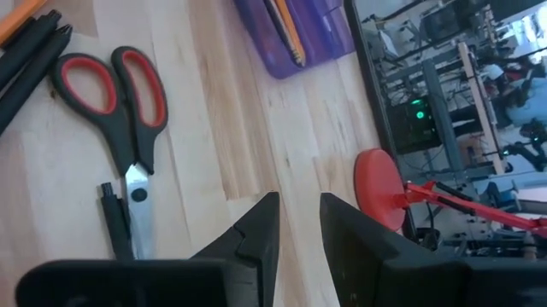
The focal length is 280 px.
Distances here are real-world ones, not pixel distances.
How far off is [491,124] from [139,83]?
3034mm

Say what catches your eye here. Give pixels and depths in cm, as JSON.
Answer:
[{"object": "scissors", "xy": [112, 95], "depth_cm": 20.4}]

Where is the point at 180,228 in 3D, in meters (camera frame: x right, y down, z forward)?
(-0.077, 0.060, 0.226)

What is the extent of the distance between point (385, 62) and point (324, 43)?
9.886ft

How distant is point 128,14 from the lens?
235 mm

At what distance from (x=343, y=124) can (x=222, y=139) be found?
0.840 ft

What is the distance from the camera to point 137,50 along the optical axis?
0.736 feet

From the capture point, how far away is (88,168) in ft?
0.617

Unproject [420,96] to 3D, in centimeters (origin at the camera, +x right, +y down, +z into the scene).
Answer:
(139.9, -56.1, 266.1)

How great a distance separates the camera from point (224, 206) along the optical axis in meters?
0.261

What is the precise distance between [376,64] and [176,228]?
3.237 metres

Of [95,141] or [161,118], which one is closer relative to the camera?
[95,141]

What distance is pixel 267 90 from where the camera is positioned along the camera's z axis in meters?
0.344

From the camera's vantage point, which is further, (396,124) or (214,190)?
(396,124)

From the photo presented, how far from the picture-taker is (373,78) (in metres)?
0.572

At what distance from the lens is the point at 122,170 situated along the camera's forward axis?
197mm

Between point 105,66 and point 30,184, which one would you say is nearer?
point 30,184

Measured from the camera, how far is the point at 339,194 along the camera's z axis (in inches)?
16.20
